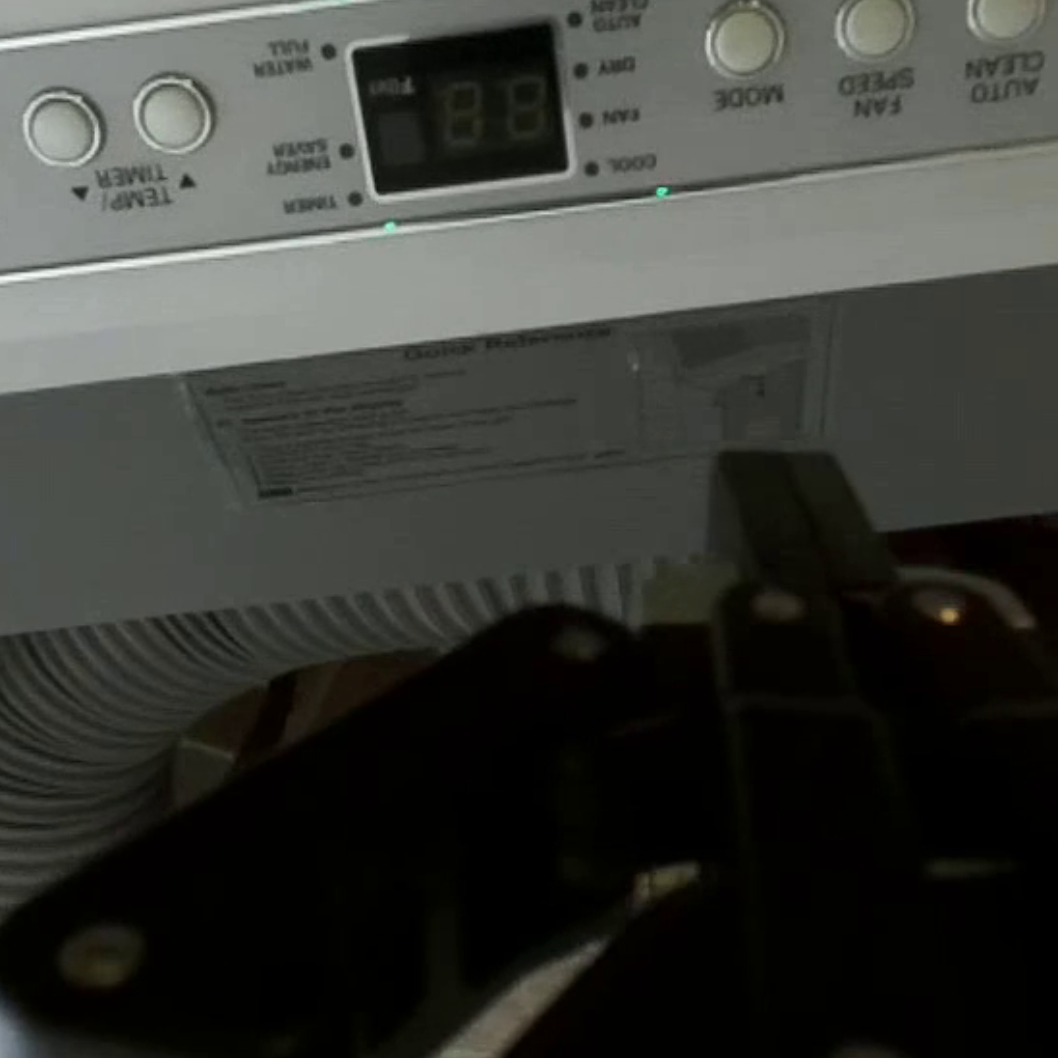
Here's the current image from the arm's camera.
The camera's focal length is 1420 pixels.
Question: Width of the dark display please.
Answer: 0.039 m

